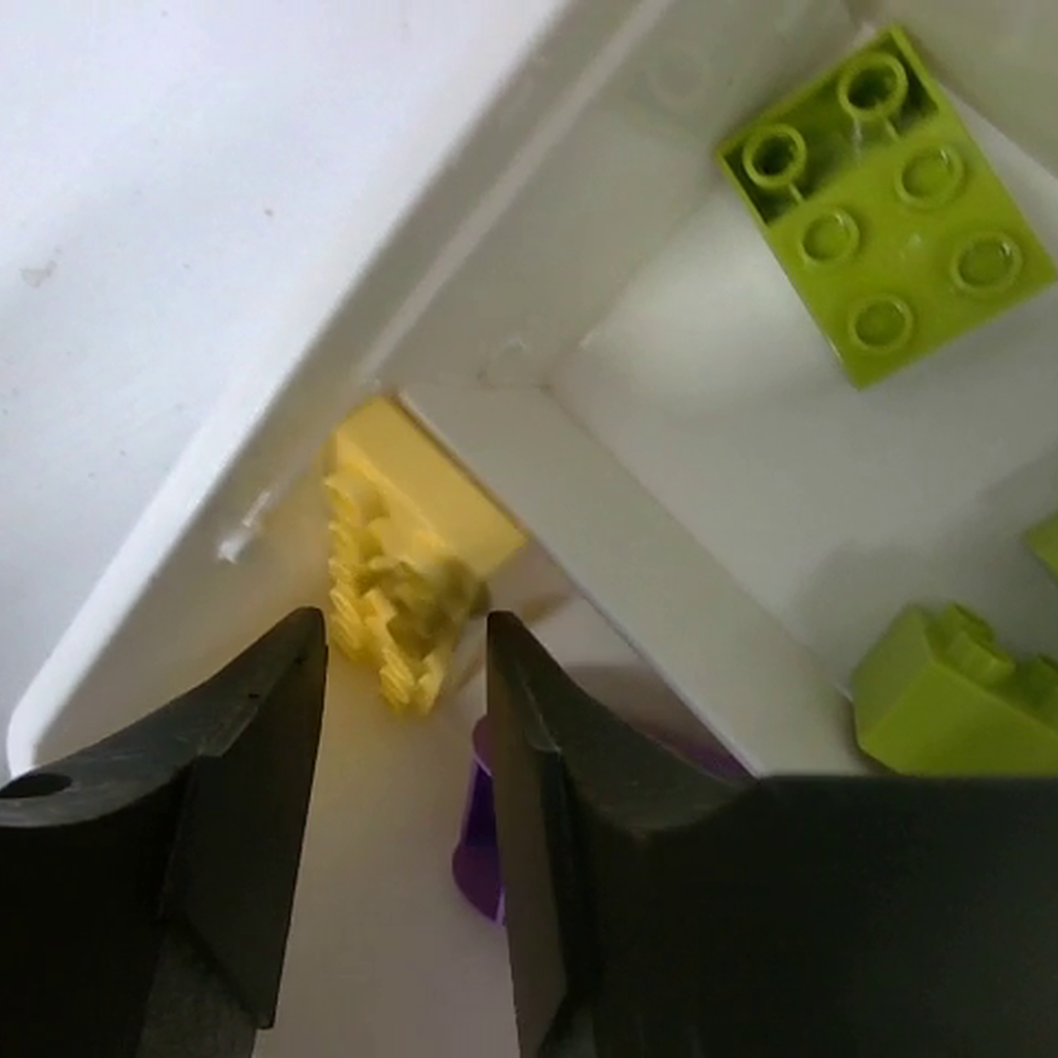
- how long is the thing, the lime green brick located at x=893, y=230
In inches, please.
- 1.8 in
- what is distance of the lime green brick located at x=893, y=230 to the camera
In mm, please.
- 127 mm
